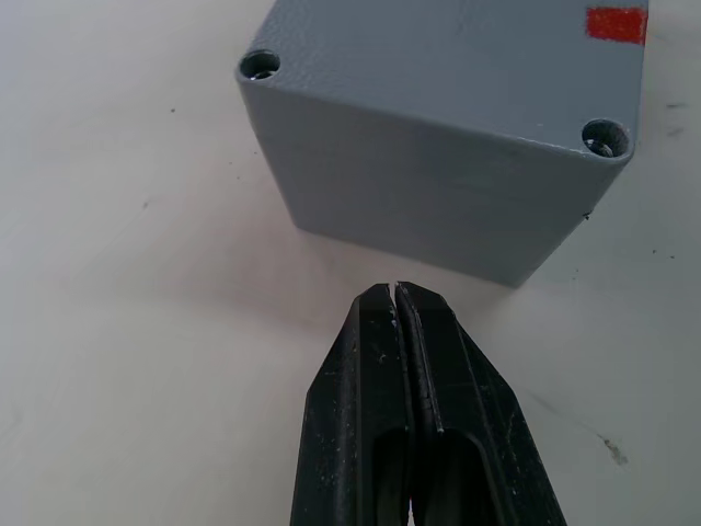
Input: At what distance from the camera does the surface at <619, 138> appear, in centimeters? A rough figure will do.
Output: 7
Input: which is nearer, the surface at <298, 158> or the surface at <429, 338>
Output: surface at <429, 338>
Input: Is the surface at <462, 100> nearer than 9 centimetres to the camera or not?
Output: yep
